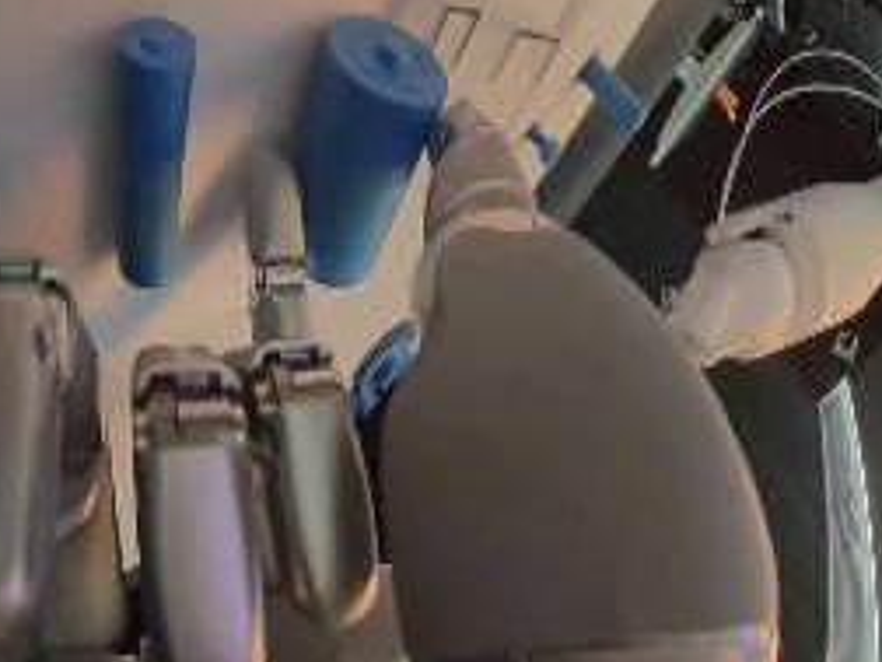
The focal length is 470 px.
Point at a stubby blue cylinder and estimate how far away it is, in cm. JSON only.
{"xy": [376, 92], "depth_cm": 10.6}
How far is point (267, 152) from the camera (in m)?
0.127
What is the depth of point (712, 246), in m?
0.387
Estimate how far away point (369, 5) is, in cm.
11.6
